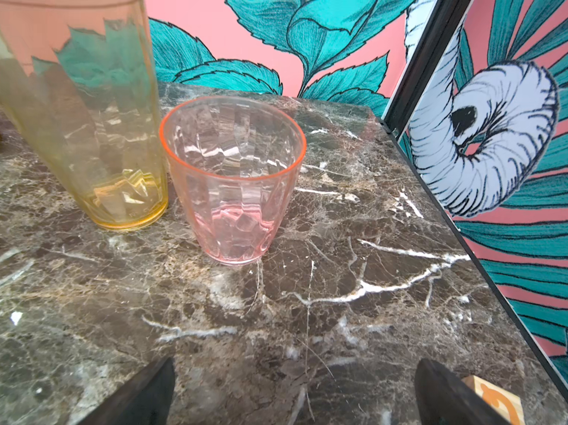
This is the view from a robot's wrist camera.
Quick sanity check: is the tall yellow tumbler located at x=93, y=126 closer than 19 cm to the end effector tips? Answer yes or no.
yes
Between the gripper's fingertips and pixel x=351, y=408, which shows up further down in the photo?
In the photo, pixel x=351, y=408 appears further down.
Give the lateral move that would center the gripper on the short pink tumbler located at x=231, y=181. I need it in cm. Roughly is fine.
That's 3 cm to the left.
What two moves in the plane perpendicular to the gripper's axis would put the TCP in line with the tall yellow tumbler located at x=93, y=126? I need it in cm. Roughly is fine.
Move the gripper 11 cm to the left and 7 cm up.
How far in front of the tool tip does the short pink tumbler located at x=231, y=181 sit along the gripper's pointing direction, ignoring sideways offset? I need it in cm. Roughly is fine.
Around 6 cm to go.
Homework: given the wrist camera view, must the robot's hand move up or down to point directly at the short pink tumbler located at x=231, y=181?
Go up.
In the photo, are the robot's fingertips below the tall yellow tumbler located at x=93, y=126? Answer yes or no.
Yes.
